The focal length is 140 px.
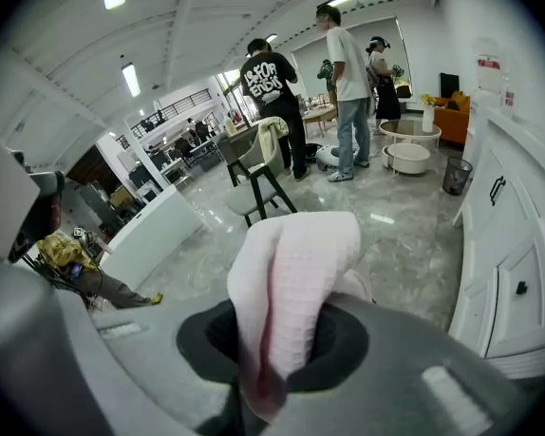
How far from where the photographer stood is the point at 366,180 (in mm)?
1330

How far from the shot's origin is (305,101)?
4333 mm

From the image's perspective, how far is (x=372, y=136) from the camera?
2024 millimetres

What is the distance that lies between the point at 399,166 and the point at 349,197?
644mm

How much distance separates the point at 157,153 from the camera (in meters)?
3.471

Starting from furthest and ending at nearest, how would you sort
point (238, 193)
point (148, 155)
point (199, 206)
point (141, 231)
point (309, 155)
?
point (148, 155)
point (199, 206)
point (309, 155)
point (141, 231)
point (238, 193)

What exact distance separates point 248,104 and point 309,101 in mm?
2372

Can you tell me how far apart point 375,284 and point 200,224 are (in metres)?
2.055

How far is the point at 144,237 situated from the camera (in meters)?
1.435

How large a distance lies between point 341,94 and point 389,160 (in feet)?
2.693

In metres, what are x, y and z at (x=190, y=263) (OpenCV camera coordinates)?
(-0.901, 0.505, 1.424)

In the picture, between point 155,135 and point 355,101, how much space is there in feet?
18.816

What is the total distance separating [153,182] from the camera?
3.447m

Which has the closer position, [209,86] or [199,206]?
[199,206]

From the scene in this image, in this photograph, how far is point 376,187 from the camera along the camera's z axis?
120.4 centimetres

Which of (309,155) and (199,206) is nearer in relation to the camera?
(309,155)

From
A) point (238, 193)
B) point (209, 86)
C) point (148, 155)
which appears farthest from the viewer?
point (209, 86)

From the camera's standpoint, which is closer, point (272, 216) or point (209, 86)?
point (272, 216)

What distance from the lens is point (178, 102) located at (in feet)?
12.243

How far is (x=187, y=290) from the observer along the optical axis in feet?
3.839

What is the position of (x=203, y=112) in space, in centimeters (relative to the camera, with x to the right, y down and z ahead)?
(-262.3, -400.2, 442.2)

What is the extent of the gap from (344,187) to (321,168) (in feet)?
1.665

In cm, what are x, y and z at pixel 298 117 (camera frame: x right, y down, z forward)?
(26.8, -102.9, 128.0)
